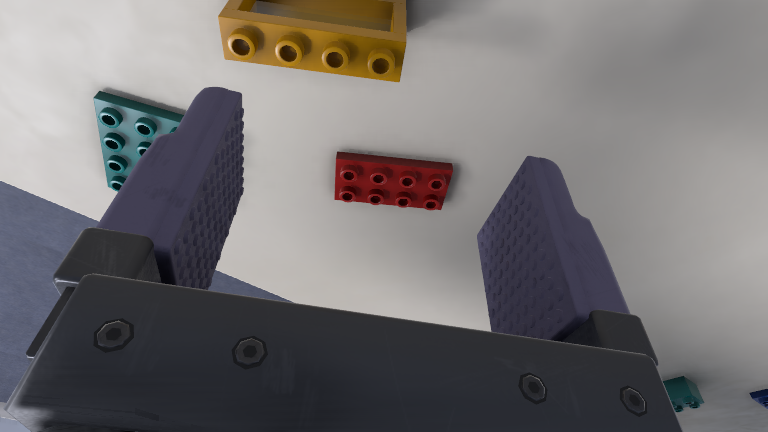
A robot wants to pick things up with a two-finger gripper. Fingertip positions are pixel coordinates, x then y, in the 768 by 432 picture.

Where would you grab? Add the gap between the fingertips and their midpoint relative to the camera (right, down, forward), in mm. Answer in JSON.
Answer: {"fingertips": [[324, 165], [459, 184]], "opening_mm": 77, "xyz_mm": [5, -23, 241]}

